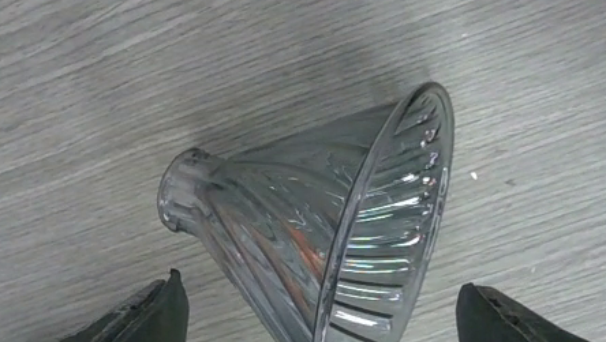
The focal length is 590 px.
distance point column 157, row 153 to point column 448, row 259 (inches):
4.9
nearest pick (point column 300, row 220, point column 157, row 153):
point column 300, row 220
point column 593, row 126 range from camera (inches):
8.8
